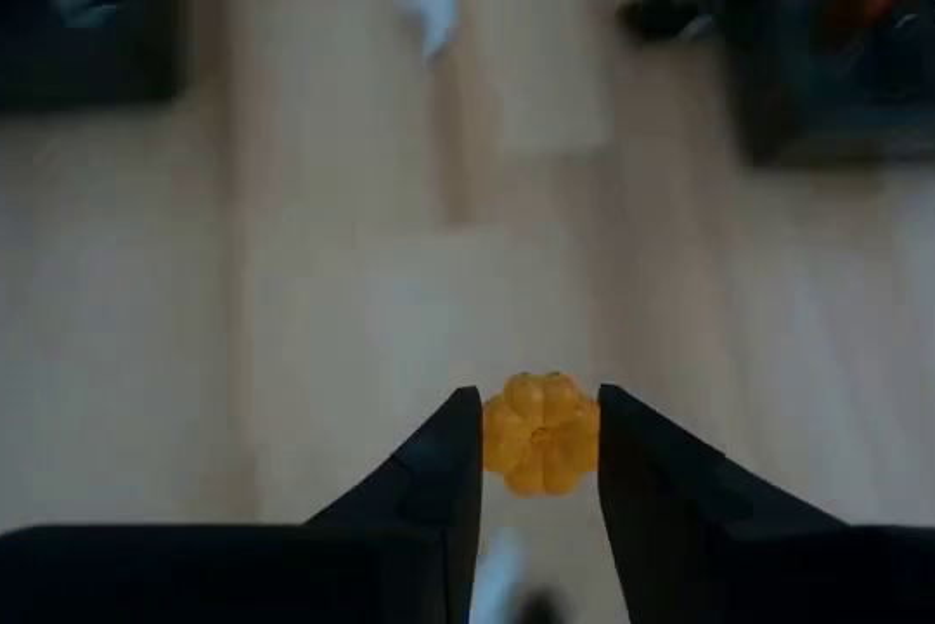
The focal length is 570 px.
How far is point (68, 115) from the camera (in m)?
0.20
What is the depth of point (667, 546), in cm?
7.0
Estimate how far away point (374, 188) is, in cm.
20.0
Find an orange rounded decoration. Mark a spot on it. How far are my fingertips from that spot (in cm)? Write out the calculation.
Where the fingertips would meet: at (532, 410), depth ≈ 10.9 cm
Orange rounded decoration: at (542, 415), depth ≈ 10.0 cm
Ahead = object depth − fingertip depth = 10.0 − 10.9 = -0.9 cm
Right of the fingertips ≈ 0.1 cm
Down from the fingertips ≈ -0.1 cm
Total distance = √(ahead² + right² + down²) = √((-0.9)² + 0.1² + (-0.1)²) = 0.9 cm
